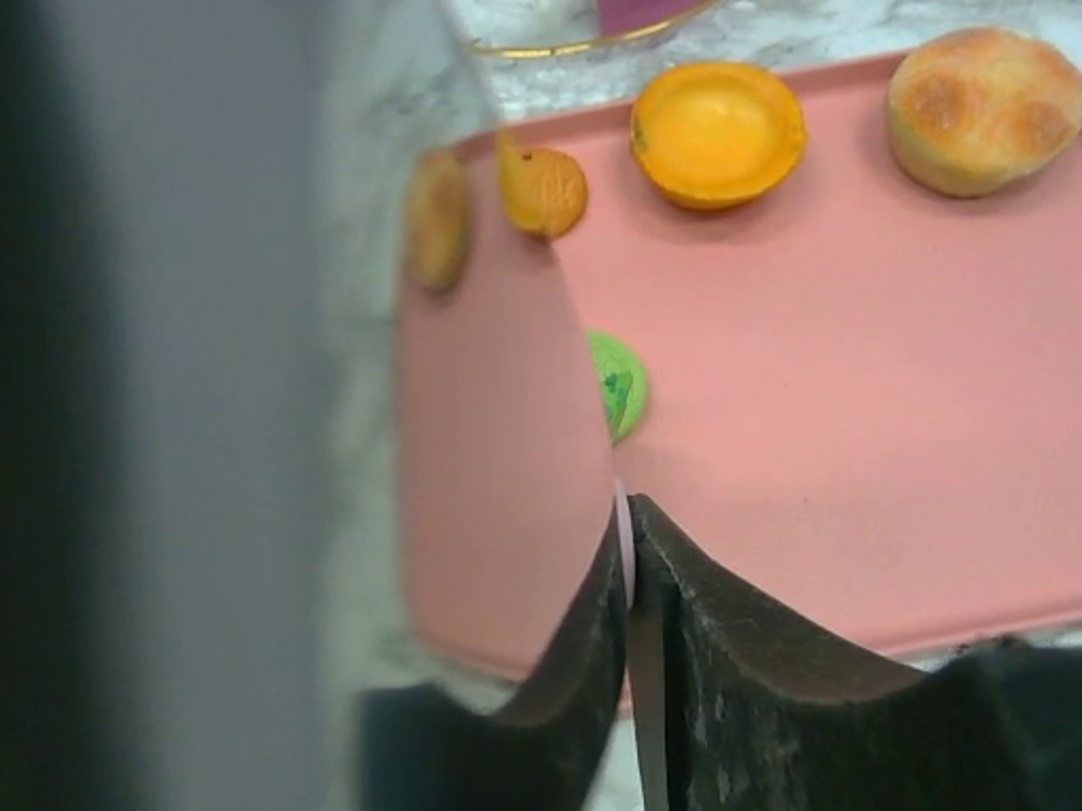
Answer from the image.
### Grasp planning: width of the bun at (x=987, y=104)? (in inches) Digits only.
2.6

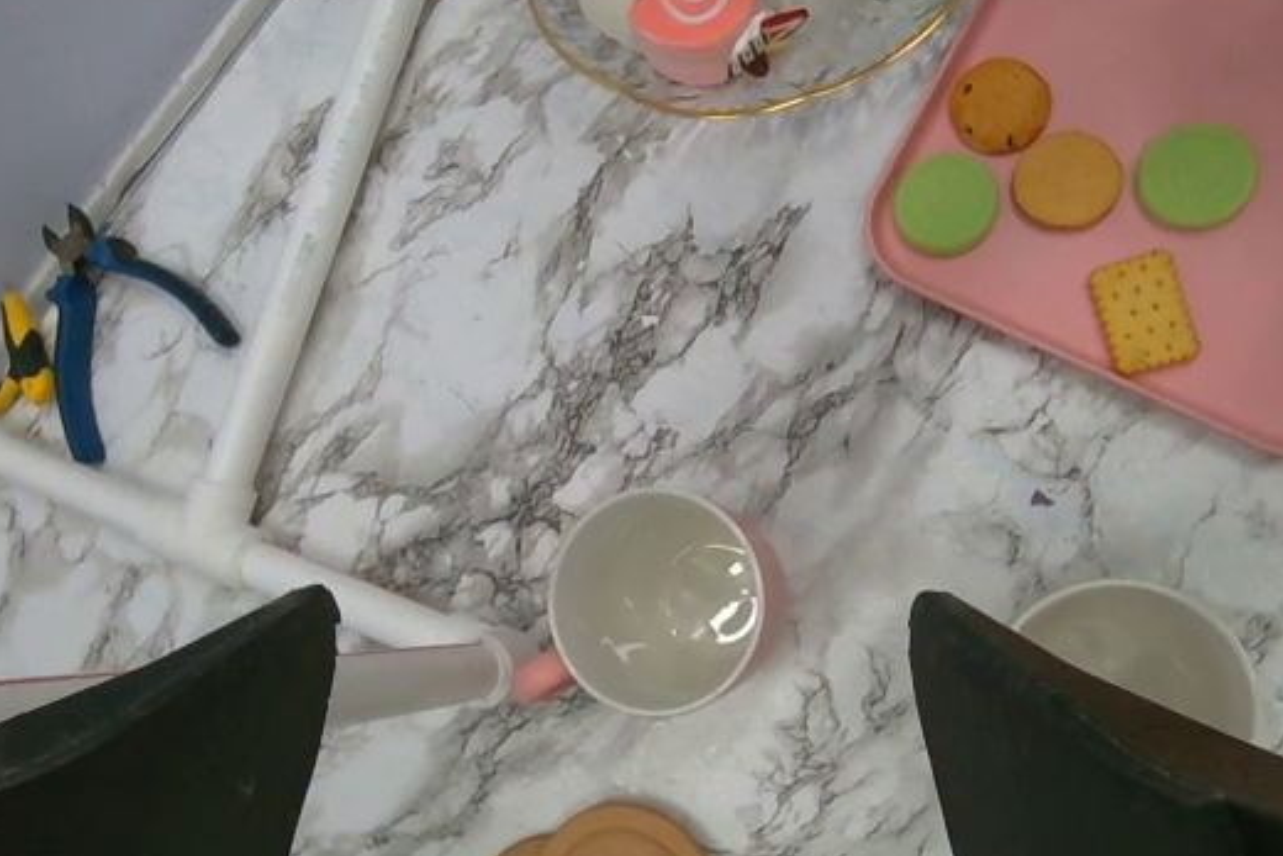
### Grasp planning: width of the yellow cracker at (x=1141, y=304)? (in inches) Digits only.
1.3

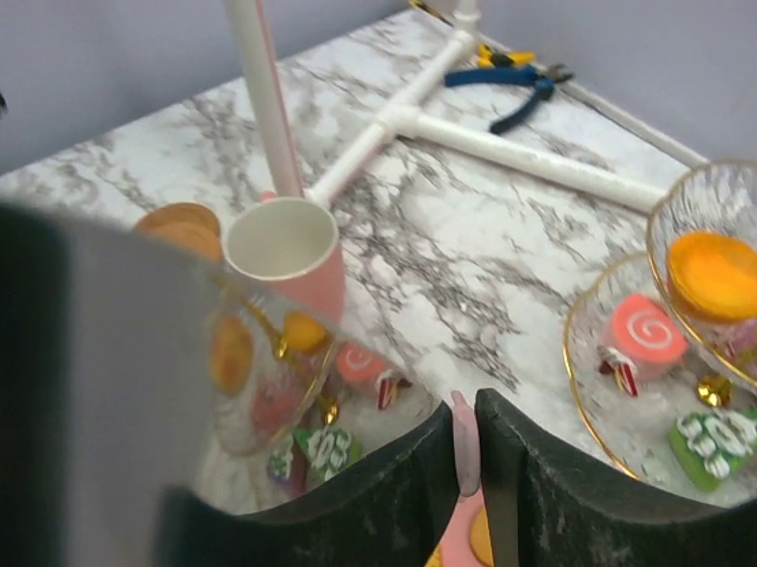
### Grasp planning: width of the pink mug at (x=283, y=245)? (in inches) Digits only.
3.5

